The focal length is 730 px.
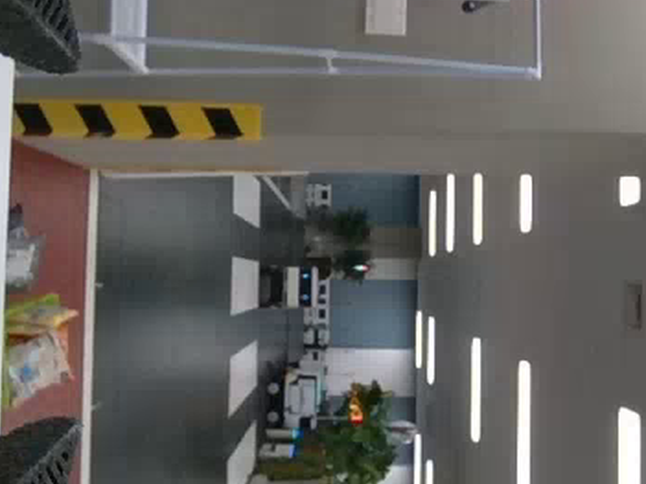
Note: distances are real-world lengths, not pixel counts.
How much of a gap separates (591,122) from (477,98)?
13.51 inches

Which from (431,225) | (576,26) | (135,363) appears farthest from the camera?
(431,225)

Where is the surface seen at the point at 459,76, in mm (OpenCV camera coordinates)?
(394, -479, 2070)

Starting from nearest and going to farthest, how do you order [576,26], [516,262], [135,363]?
[576,26], [135,363], [516,262]

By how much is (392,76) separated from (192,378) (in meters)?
3.455

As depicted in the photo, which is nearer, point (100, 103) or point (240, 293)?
point (100, 103)

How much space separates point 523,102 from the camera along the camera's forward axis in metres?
2.098

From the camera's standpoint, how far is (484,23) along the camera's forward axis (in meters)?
2.119

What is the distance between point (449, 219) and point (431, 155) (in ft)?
26.785

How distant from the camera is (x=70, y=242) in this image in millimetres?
2844

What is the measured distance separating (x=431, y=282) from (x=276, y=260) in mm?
2609

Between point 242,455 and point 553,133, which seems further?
point 242,455

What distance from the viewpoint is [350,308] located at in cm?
1161.0

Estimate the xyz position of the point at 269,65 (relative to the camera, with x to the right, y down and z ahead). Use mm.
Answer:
(-152, -512, 2103)

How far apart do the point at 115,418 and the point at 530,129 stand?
233.5 centimetres

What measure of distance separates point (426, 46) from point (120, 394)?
88.97 inches

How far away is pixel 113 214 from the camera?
3344 millimetres

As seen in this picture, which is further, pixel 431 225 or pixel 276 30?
pixel 431 225

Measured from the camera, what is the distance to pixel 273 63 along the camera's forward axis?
2102 mm

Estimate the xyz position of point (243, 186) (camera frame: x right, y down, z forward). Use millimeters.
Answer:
(-778, -551, 7267)

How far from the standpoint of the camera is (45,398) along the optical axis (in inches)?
102.82

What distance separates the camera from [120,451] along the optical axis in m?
3.492

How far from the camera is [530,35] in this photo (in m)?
2.103
